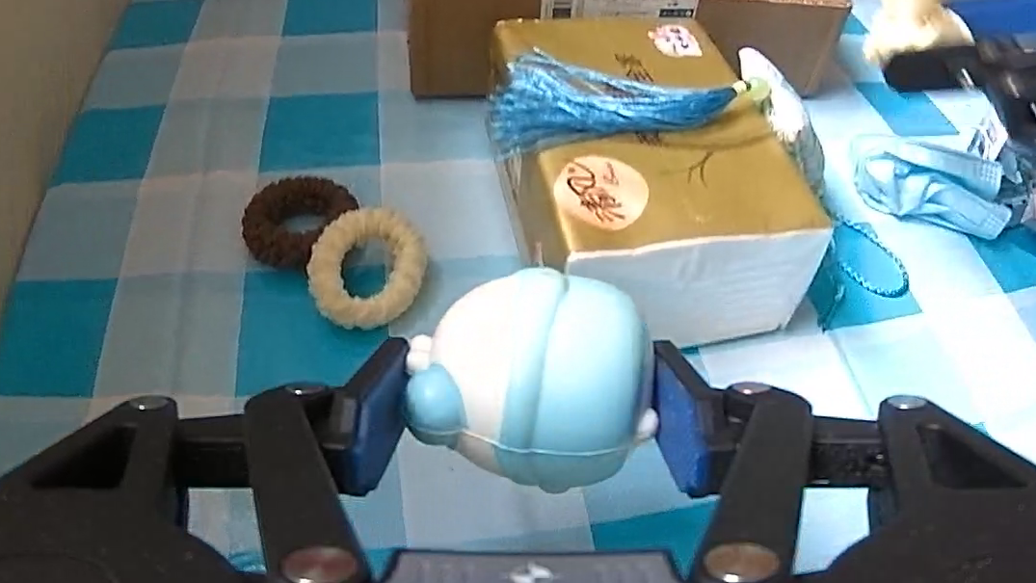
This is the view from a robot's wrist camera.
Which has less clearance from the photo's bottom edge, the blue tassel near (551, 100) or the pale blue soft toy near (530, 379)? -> the pale blue soft toy
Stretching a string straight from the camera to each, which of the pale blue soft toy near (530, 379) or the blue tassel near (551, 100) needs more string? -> the blue tassel
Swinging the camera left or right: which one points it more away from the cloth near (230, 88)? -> right
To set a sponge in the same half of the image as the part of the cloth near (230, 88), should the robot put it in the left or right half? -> left
